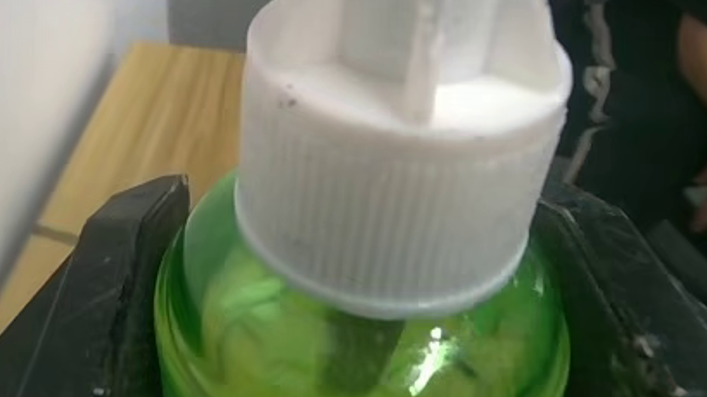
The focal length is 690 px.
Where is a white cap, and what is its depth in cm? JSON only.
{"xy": [408, 75], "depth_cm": 5.4}
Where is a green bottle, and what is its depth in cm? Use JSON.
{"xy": [362, 335], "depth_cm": 6.1}
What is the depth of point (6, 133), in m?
0.388
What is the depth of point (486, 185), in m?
0.056
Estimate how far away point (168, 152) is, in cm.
46.0
